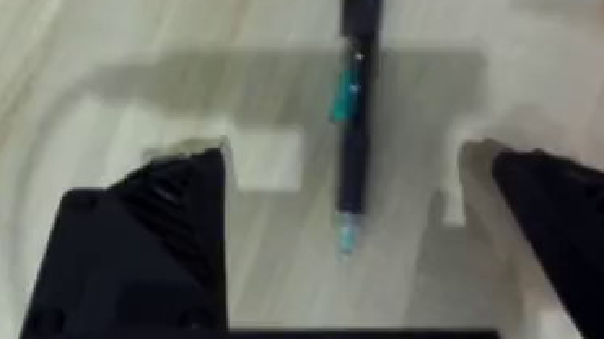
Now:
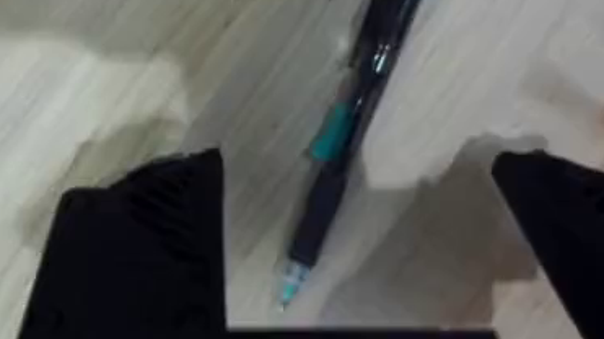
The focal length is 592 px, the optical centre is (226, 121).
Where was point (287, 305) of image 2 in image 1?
[350, 254]
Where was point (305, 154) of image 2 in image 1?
[329, 118]
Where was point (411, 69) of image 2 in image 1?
[401, 16]
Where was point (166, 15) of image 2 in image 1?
[186, 42]
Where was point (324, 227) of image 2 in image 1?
[361, 174]
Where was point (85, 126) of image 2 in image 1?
[147, 144]
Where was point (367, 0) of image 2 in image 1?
out of view
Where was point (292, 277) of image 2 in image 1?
[345, 225]
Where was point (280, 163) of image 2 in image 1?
[310, 132]
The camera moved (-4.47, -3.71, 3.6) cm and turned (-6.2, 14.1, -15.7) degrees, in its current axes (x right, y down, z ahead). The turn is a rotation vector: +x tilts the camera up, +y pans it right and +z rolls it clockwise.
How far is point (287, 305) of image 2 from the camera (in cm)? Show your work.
In image 1: (350, 254)
Lens distortion: small
Without the rotation = (350, 254) rotated by (6.2, -14.1, 15.7) degrees = (173, 195)
Shift in x = 173 - 287 = -114 px
Pixels from centre = 173 - 226 = -53 px
Depth = (focal length * move right - pixels from centre * move ahead) / shift = (592 * (-4.47) - (-53) * 3.6) / (-114) = (-2646.24 - (-190.8)) / (-114) = -2455.44 / (-114) = 21.5 cm
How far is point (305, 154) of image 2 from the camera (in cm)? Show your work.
In image 1: (329, 118)
Lens distortion: small
Without the rotation = (329, 118) rotated by (6.2, -14.1, 15.7) degrees = (190, 63)
Shift in x = 190 - 305 = -115 px
Pixels from centre = 190 - 226 = -36 px
Depth = (focal length * move right - pixels from centre * move ahead) / shift = (592 * (-4.47) - (-36) * 3.6) / (-115) = (-2646.24 - (-129.6)) / (-115) = -2516.64 / (-115) = 21.9 cm
